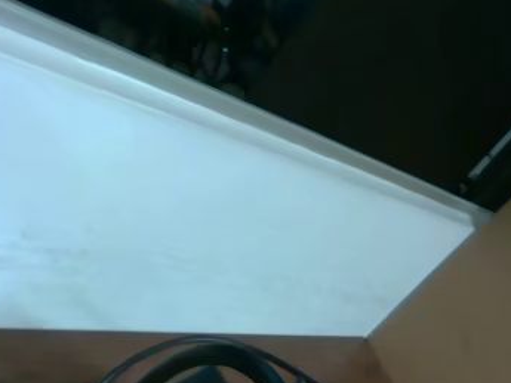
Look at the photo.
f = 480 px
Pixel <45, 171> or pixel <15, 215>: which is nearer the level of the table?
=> Pixel <15, 215>.
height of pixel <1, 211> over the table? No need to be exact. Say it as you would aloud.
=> Nineteen centimetres.
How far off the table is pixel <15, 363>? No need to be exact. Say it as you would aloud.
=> Zero centimetres.
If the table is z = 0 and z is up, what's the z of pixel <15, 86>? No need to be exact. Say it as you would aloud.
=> Thirty-three centimetres.
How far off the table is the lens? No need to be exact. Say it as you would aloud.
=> Fifty-five centimetres.
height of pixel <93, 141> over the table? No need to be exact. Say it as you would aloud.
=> Thirty centimetres.
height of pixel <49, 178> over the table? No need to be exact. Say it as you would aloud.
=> Twenty-four centimetres.
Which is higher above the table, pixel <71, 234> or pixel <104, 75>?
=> Pixel <104, 75>.
